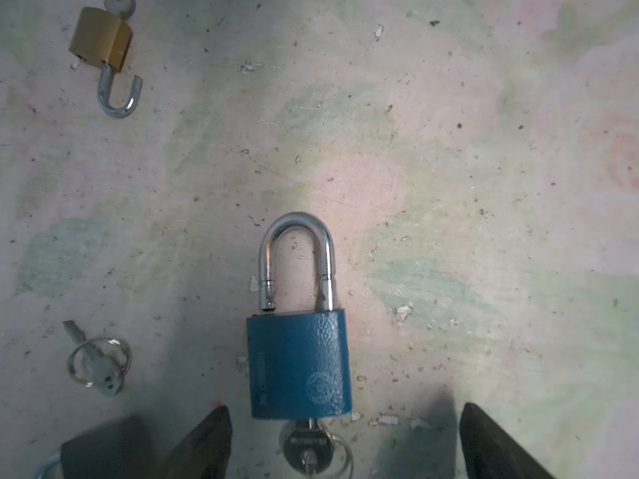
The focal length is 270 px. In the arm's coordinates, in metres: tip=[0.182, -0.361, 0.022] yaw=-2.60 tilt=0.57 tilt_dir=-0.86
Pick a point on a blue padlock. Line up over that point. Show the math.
Blue padlock: pixel (298, 364)
Spot straight below the gripper: (341, 417)
Offset right in the image ≈ -0.015 m
Offset up in the image ≈ 0.017 m
Image right, in the arm's axes = (cos(yaw), sin(yaw)) = (cos(-2.60), sin(-2.60)) = (-0.857, -0.516)
Image up, in the arm's axes = (-sin(yaw), cos(yaw)) = (0.516, -0.857)
Move = offset right · image right + offset up · image up = -0.015 · (-0.857, -0.516) + 0.017 · (0.516, -0.857) = (0.022, -0.007) m
Target = tip + move = (0.182, -0.361) + (0.022, -0.007) = (0.204, -0.368) m
Distance to move = √(0.022² + (-0.007)²) = 0.023 m
Lined up before moving (within 0.02 m)? 0.023 ≥ 0.02, so no
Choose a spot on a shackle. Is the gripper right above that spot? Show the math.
Shackle: pixel (296, 220)
Spot straight below the gripper: (341, 417)
Offset right in the image ≈ -0.019 m
Offset up in the image ≈ 0.069 m
Image right, in the arm's axes = (cos(yaw), sin(yaw)) = (cos(-2.60), sin(-2.60)) = (-0.857, -0.516)
Image up, in the arm's axes = (-sin(yaw), cos(yaw)) = (0.516, -0.857)
Move = offset right · image right + offset up · image up = -0.019 · (-0.857, -0.516) + 0.069 · (0.516, -0.857) = (0.052, -0.049) m
Target = tip + move = (0.182, -0.361) + (0.052, -0.049) = (0.234, -0.410) m
Distance to move = √(0.052² + (-0.049)²) = 0.071 m
Lined up (within 0.02 m)? 0.071 ≥ 0.02, so no
